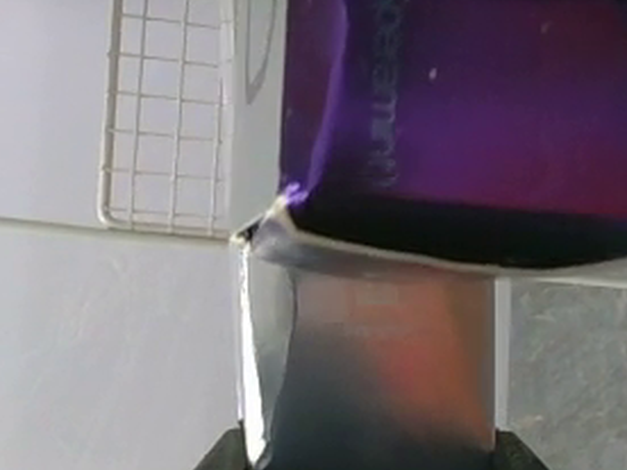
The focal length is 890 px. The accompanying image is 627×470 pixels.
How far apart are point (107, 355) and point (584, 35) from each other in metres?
0.728

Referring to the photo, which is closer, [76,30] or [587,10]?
[587,10]

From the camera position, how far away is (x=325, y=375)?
126mm

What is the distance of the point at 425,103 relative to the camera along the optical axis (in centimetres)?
6.6

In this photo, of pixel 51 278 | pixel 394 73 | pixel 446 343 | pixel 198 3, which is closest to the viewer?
pixel 394 73

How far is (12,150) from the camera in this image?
765 mm

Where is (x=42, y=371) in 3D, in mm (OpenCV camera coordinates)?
(-224, 114, 748)

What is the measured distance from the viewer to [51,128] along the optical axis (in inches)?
30.44

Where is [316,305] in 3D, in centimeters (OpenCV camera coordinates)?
(0.1, 1.0, 12.6)

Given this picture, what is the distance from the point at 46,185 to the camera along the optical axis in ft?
2.515

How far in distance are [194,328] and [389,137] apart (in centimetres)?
72.2

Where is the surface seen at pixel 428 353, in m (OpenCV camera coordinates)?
(0.017, 0.017, 0.127)

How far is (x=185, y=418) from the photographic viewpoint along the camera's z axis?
763 mm

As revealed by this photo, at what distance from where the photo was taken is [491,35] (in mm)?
66

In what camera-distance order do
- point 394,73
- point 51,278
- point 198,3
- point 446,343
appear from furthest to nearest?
1. point 198,3
2. point 51,278
3. point 446,343
4. point 394,73

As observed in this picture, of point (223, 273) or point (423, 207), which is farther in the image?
point (223, 273)

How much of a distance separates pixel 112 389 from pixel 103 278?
0.094 metres

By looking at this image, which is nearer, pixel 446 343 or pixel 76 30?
pixel 446 343

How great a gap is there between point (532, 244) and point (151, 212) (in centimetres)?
72.2

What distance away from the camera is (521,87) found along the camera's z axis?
0.067 metres

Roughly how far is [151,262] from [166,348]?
0.075m

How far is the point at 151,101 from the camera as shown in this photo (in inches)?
31.19
